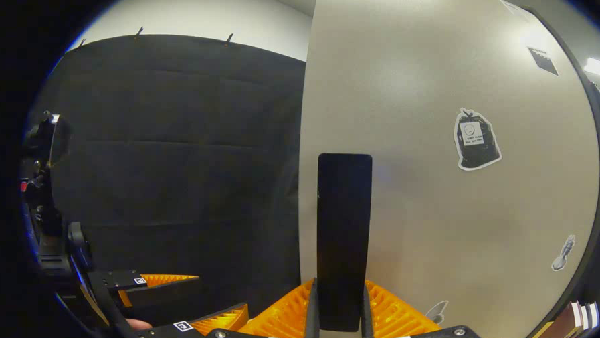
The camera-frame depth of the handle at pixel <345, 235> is 4.5 in.
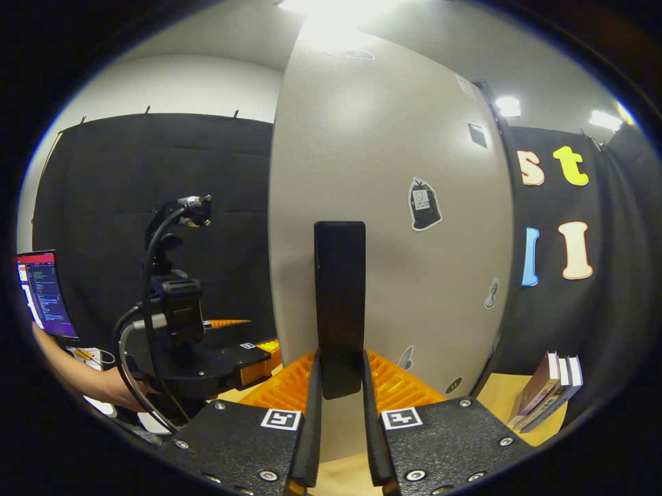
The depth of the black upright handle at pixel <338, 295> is 5.0 in.
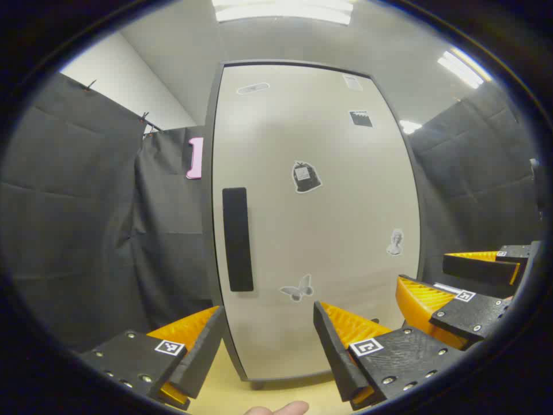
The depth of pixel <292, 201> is 10.5 in.
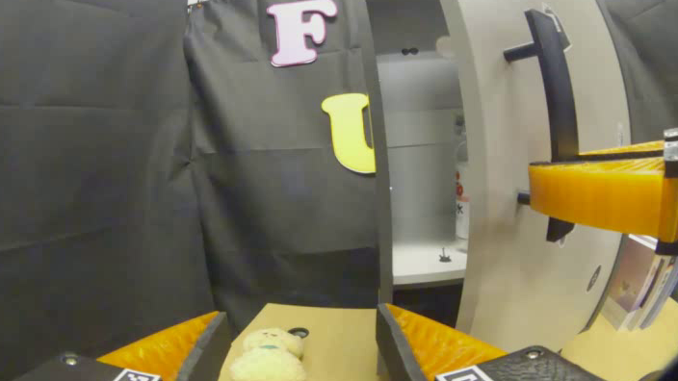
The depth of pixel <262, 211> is 41.3 in.
